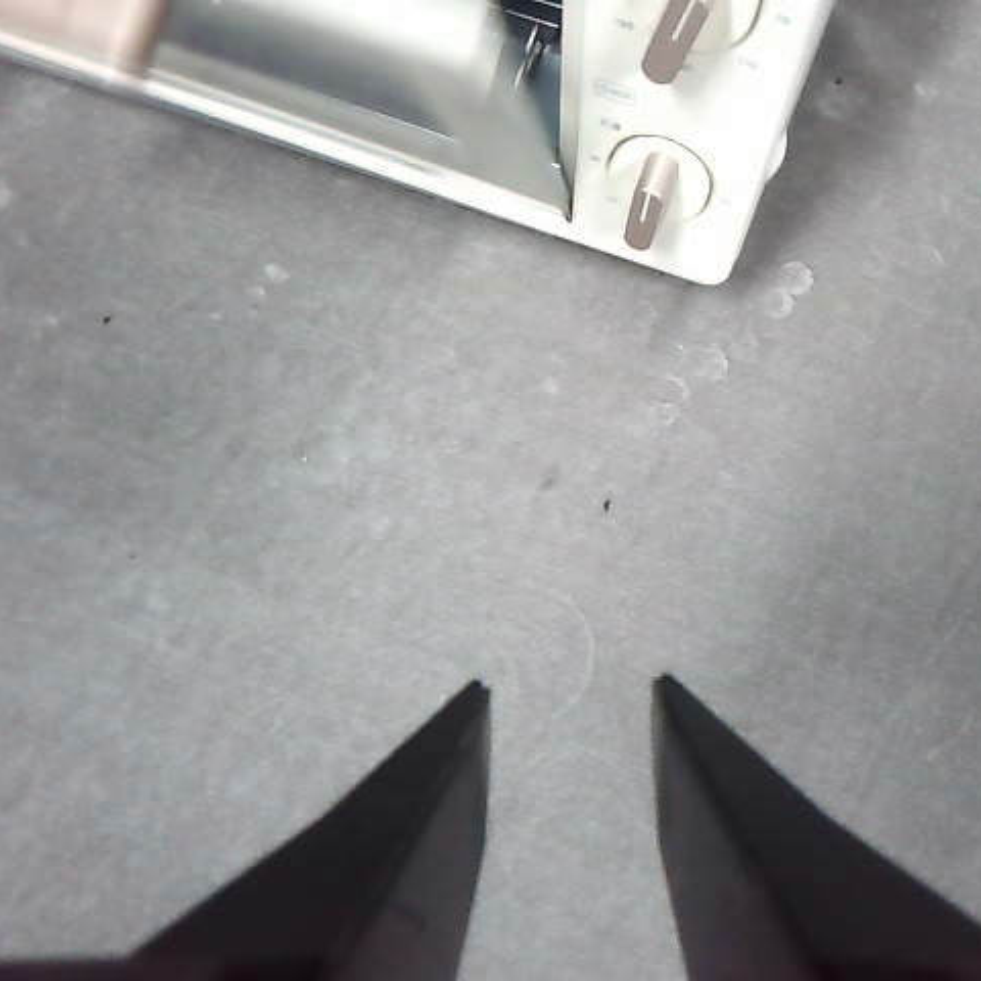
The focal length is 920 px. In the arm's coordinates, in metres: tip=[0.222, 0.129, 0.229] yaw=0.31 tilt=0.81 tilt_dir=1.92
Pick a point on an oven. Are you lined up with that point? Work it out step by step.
Oven: pixel (618, 127)
Going straight down, the gripper lands at: (587, 834)
Offset right in the picture ≈ 0.011 m
Offset up in the picture ≈ 0.207 m
Picture right, in the arm's axes = (cos(yaw), sin(yaw)) = (cos(0.31), sin(0.31)) = (0.952, 0.305)
Picture up, in the arm's axes = (-sin(yaw), cos(yaw)) = (-0.305, 0.952)
Move = offset right × picture right + offset up × picture up = 0.011 × (0.952, 0.305) + 0.207 × (-0.305, 0.952) = (-0.053, 0.200) m
Goal = tip + move = (0.222, 0.129) + (-0.053, 0.200) = (0.169, 0.329) m
Distance to move = √((-0.053)² + 0.200²) = 0.207 m
Lined up (within 0.02 m)? 0.207 ≥ 0.02, so no
